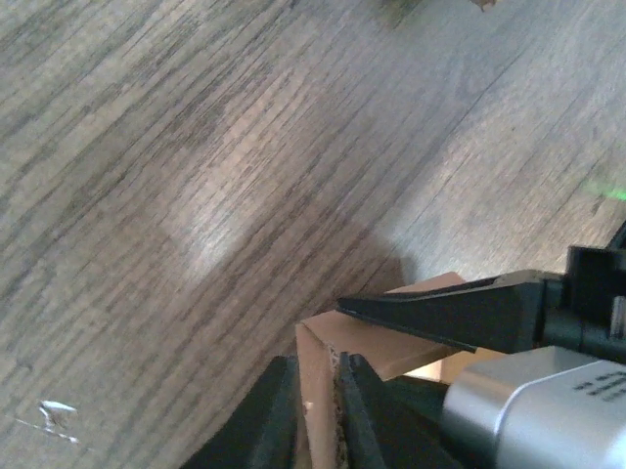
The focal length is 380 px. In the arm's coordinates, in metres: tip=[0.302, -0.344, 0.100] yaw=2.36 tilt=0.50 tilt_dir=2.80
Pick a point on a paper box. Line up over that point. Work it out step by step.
Paper box: pixel (327, 334)
Going straight down, the gripper lands at: (230, 275)
Offset right in the image ≈ 0.032 m
Offset up in the image ≈ -0.023 m
Image right, in the arm's axes = (cos(yaw), sin(yaw)) = (cos(2.36), sin(2.36)) = (-0.710, 0.704)
Image up, in the arm's axes = (-sin(yaw), cos(yaw)) = (-0.704, -0.710)
Move = offset right × image right + offset up × image up = 0.032 × (-0.710, 0.704) + (-0.023) × (-0.704, -0.710) = (-0.007, 0.039) m
New position = tip + move = (0.302, -0.344) + (-0.007, 0.039) = (0.295, -0.305) m
Length of the move = √((-0.007)² + 0.039²) = 0.040 m
Lined up to begin with (within 0.02 m)? 0.040 ≥ 0.02, so no
